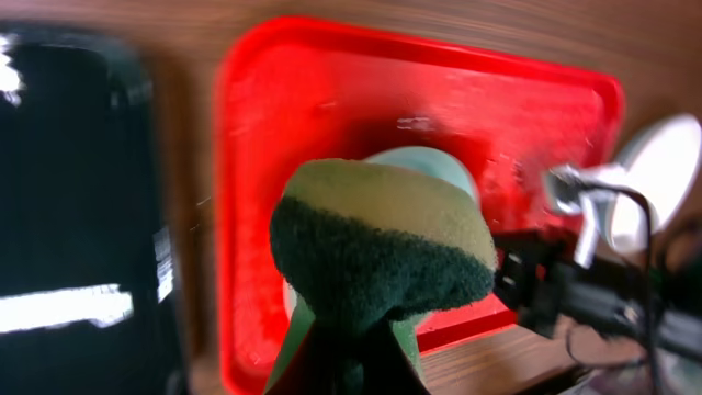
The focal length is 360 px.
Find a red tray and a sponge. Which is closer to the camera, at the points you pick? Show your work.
Red tray: pixel (337, 91), depth ~ 24.2 cm
Sponge: pixel (384, 248), depth ~ 7.1 cm
Comparison: 7.1 < 24.2
Closer to the camera: sponge
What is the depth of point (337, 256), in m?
0.07
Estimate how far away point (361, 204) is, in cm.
7.6
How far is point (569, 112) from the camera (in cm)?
35.5
